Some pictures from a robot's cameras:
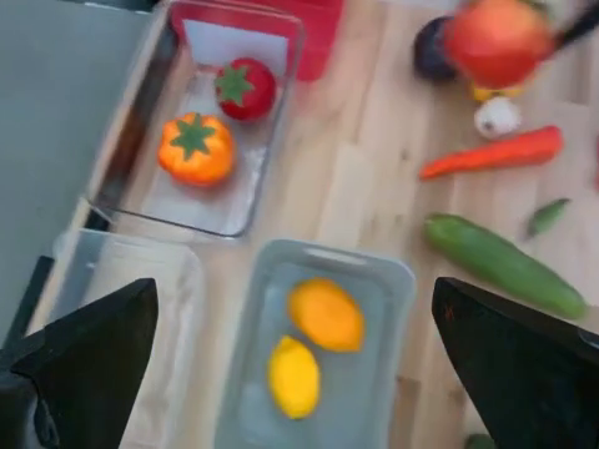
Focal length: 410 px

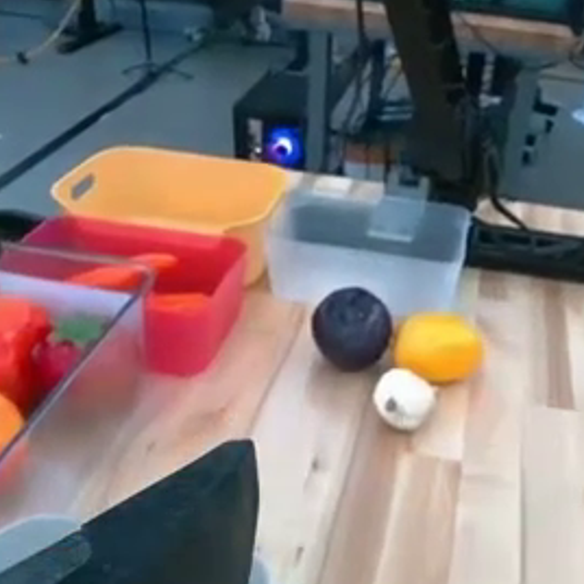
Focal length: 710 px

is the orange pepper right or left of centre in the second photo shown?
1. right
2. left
2
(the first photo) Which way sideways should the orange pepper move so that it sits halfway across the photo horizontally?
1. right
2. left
1
